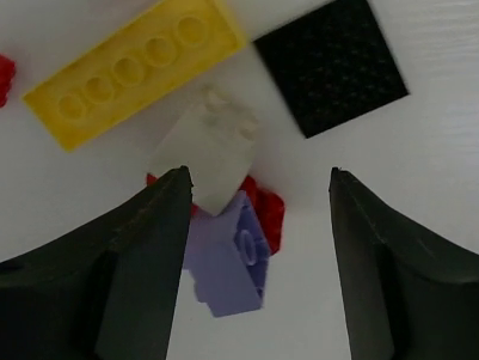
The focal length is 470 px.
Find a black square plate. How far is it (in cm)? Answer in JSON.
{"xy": [331, 59], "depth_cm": 18.9}
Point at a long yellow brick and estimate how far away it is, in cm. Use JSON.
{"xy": [137, 59], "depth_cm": 18.9}
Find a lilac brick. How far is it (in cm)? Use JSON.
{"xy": [229, 257], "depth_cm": 15.6}
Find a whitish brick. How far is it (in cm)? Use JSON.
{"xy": [207, 146], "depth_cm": 16.9}
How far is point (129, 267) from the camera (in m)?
0.087
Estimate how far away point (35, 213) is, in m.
0.235
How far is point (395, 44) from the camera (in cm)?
18.6
